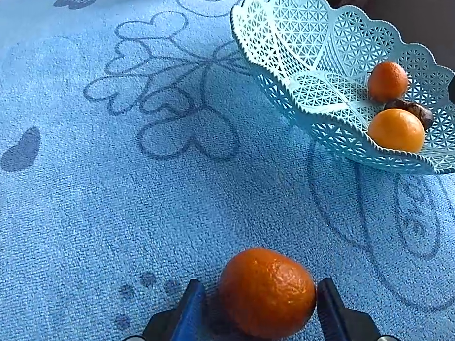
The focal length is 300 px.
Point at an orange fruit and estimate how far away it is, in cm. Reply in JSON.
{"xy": [265, 291], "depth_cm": 10.6}
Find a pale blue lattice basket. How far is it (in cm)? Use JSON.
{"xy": [311, 53], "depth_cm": 25.4}
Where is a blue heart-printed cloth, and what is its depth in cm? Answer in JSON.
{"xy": [134, 155], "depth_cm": 16.1}
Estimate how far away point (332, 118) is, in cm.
12.9
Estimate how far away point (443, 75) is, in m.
0.23
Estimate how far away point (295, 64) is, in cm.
24.4
